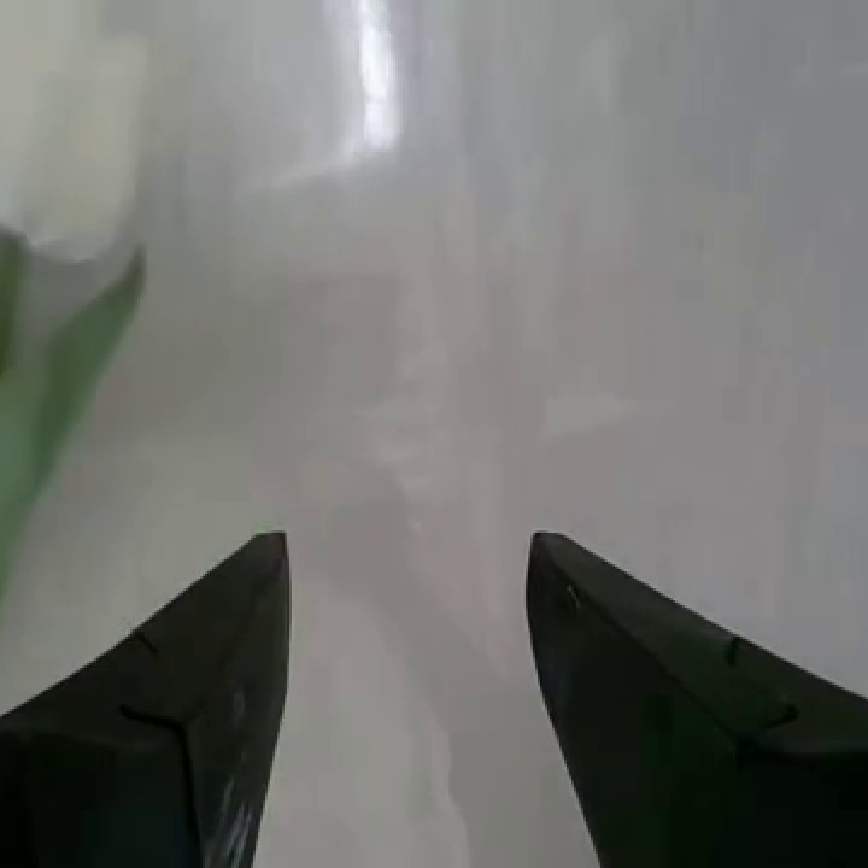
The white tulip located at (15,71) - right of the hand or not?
No
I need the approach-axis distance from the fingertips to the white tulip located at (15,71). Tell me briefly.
Something like 0.060 m.
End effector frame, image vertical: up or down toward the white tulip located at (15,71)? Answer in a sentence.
Move up in the image.
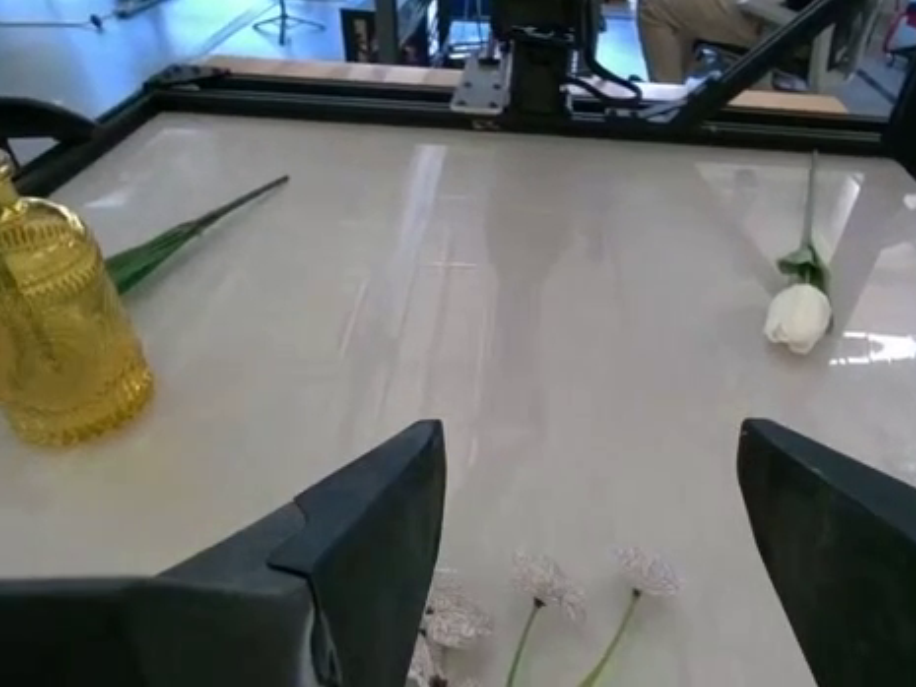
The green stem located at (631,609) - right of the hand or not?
Yes
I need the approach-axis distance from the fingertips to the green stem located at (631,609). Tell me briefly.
Something like 0.111 m.
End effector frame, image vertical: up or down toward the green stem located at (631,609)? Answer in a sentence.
Move down in the image.
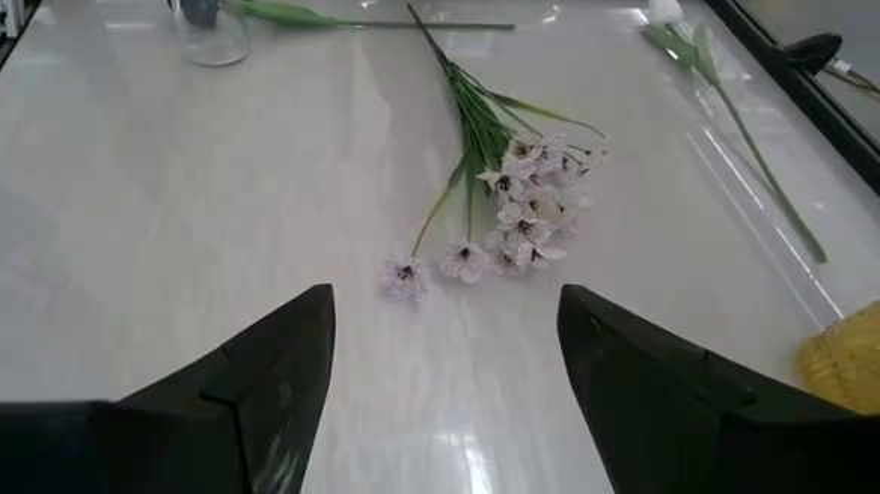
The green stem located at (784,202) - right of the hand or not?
Yes
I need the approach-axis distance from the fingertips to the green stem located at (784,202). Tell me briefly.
Something like 0.277 m.
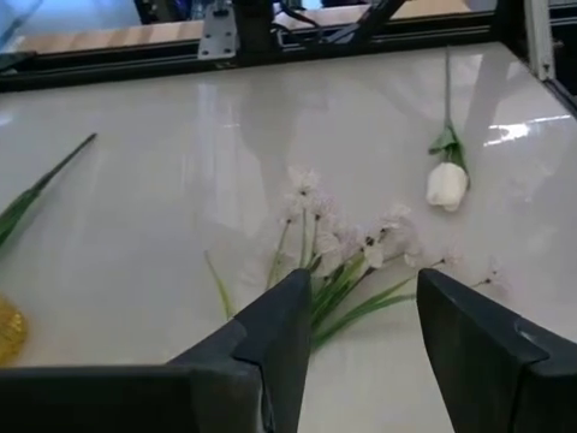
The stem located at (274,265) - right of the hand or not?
No
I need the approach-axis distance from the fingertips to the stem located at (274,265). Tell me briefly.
Something like 0.204 m.
